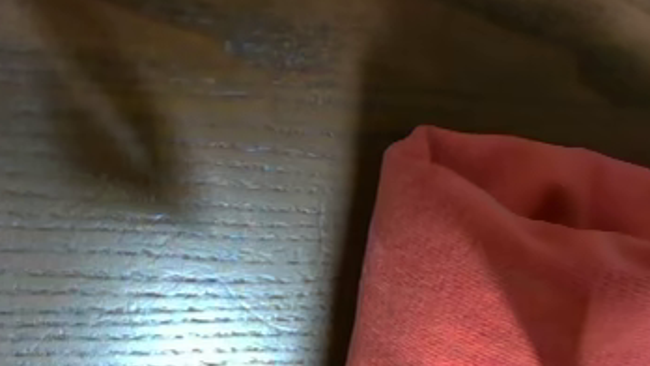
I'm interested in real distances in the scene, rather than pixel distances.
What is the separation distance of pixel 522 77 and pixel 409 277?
0.054 meters

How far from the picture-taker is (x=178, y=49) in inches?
4.85

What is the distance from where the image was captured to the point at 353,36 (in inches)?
5.09

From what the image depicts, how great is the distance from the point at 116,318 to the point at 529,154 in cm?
9.9

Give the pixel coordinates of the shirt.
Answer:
(617, 351)

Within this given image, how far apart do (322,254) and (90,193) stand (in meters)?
0.050

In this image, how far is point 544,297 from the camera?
12.9cm

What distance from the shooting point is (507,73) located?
139 mm

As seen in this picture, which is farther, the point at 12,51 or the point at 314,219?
the point at 314,219

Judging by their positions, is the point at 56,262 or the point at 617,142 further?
the point at 617,142

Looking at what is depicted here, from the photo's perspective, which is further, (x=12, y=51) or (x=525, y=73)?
(x=525, y=73)

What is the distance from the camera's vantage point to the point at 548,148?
0.458 ft

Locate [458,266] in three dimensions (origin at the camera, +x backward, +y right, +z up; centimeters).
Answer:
(-12.7, 2.9, -1.8)

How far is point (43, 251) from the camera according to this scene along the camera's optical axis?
128 millimetres

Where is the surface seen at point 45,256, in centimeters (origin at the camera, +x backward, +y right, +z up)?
(-12.8, -5.6, -1.5)

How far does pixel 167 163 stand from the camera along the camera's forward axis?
5.05 inches

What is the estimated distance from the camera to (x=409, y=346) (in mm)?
130

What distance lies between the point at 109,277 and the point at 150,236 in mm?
12
